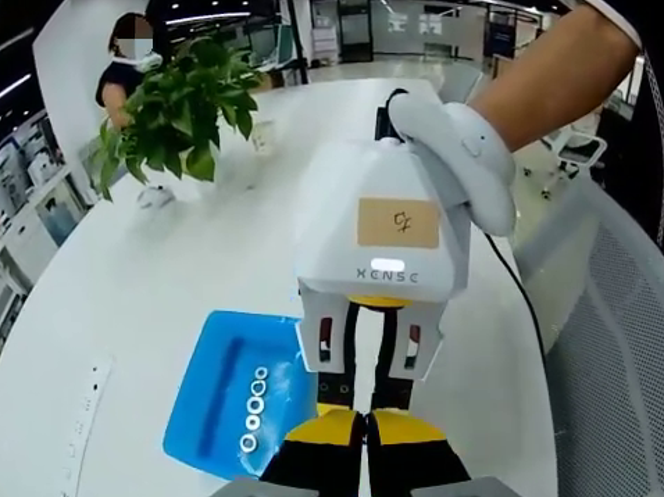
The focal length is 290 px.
Operator: Where along the depth axis is point (352,52), counting from the camera? Round it. Spell it out.
Robot: five hundred nineteen centimetres
Operator: How far does the camera sit from point (479,47)? Round it. Spell it out.
Robot: four hundred forty-two centimetres
Operator: Need the camera-distance difference: point (274,260) minus point (424,157). Round it. Spell it out.
Robot: thirty-three centimetres
Operator: How far is point (171,313) from me, looking through this camera? Round it. Spell it out.
Robot: thirty-eight centimetres
Operator: Point (241,59) is less than 30 centimetres from camera, true? (Y/N)
Robot: N
Operator: How far is point (546,172) from me, looking through this camera? Round it. Spell it out.
Robot: one hundred eighty-five centimetres
